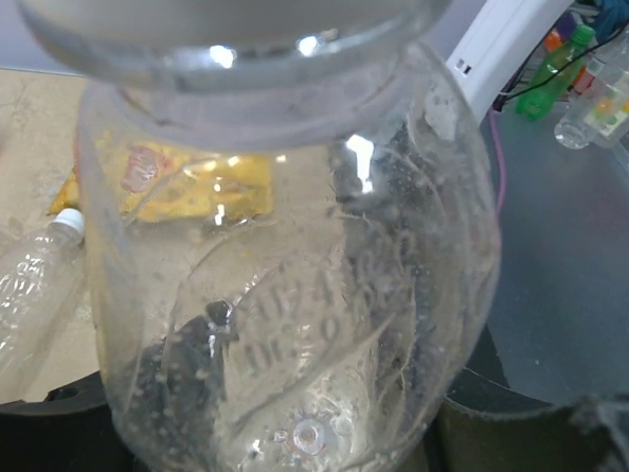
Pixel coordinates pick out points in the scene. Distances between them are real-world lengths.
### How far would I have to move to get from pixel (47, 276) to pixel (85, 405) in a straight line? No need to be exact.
around 16 in

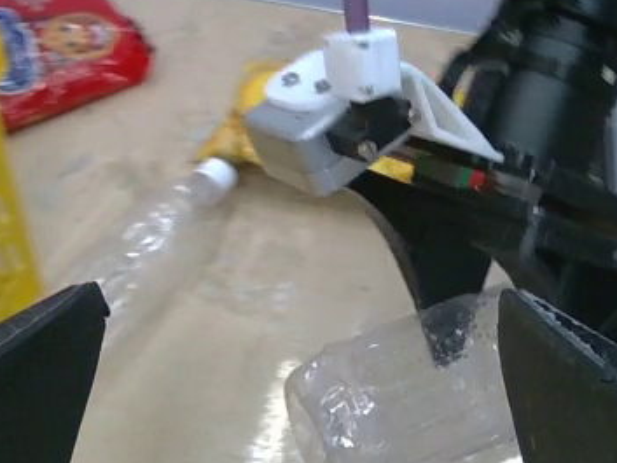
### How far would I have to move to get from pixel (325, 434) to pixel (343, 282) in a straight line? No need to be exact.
around 11 in

